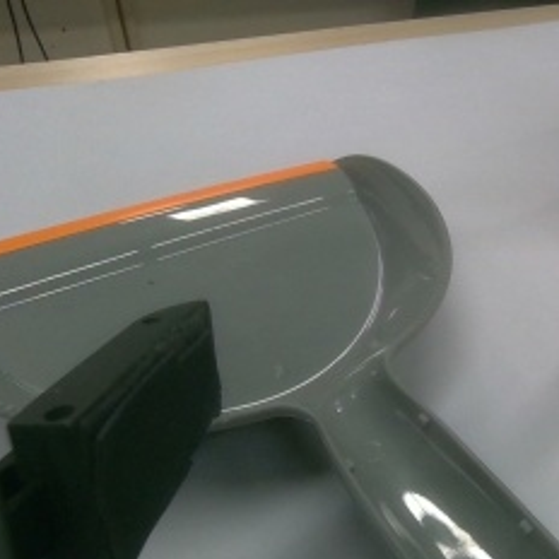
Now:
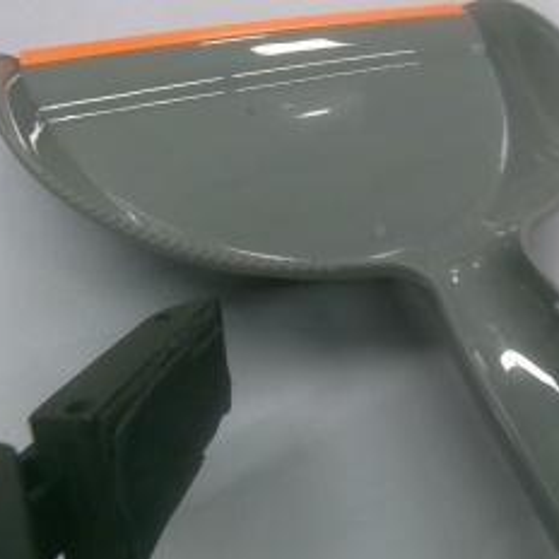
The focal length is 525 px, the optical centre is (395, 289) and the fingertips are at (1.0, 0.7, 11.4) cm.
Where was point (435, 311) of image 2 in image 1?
[320, 443]
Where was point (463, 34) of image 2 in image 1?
[338, 185]
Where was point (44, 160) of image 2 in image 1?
out of view
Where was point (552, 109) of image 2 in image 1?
[416, 239]
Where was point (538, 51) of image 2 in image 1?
[395, 193]
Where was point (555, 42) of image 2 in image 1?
[405, 184]
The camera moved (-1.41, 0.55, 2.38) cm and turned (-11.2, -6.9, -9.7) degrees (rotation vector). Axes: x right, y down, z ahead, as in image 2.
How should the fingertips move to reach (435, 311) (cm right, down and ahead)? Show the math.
Same point in image 1: (320, 443)
Lens distortion: small
Corrected for the turn = (320, 443) rotated by (11.2, 6.9, 9.7) degrees = (370, 327)
Shift in x = 370 - 435 = -65 px
Pixels from centre = 370 - 395 = -25 px
Depth = (focal length * move right - pixels from centre * move ahead) / shift = (525 * (-1.41) - (-25) * 2.38) / (-65) = (-740.25 - (-59.5)) / (-65) = -680.75 / (-65) = 10.5 cm
Right of the camera = (x - centre x) * depth / focal length = (435 - 395) * 10.5 / 525 = 0.8 cm
Down from the camera = (y - centre y) * depth / focal length = (311 - 289) * 10.5 / 525 = 0.4 cm
Offset = (right, down, depth) - fingertips = (0.8, 0.4, 10.5) - (1.0, 0.7, 11.4) = (-0.2, -0.3, -0.9) cm
Between the fingers? yes
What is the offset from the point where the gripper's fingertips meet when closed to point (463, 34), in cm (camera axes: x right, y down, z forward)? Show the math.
Same point in image 1: (338, 185)
Lens distortion: small
Corrected for the turn = (338, 185) rotated by (11.2, 6.9, 9.7) degrees = (428, 70)
Shift in y = 70 - 34 = 36 px
Pixels from centre = 70 - 289 = -219 px
Depth = (focal length * move down - pixels from centre * move ahead) / shift = (525 * 0.55 - (-219) * 2.38) / 36 = (288.75 - (-521.22)) / 36 = 809.97 / 36 = 22.5 cm
Right of the camera = (x - centre x) * depth / focal length = (463 - 395) * 22.5 / 525 = 2.9 cm
Down from the camera = (y - centre y) * depth / focal length = (34 - 289) * 22.5 / 525 = -10.9 cm
Offset = (right, down, depth) - fingertips = (2.9, -10.9, 22.5) - (1.0, 0.7, 11.4) = (1.9, -11.6, 11.1) cm
Between the fingers? no
